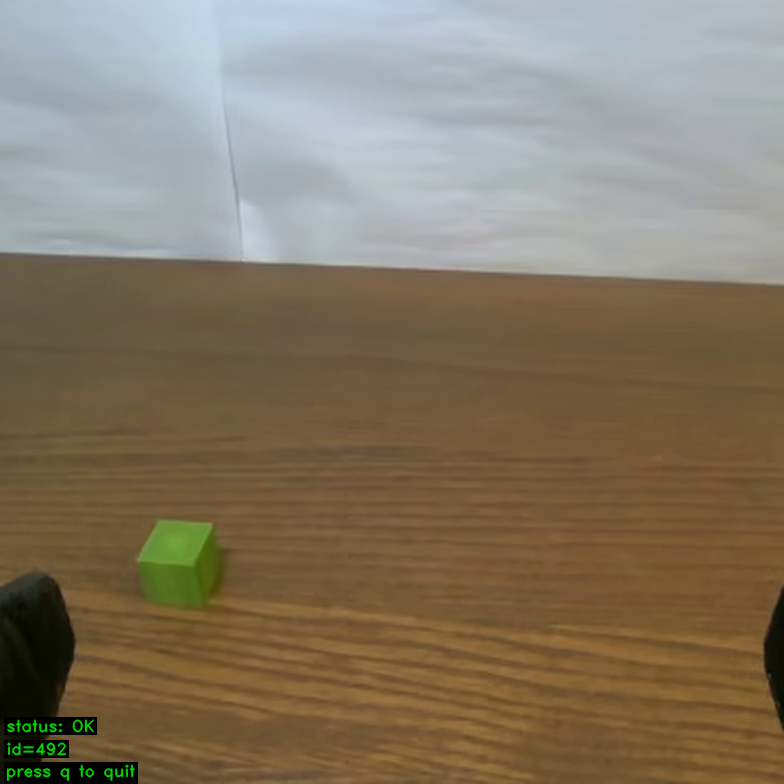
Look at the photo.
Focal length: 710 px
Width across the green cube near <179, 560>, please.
~0.036 m
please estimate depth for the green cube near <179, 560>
~0.306 m
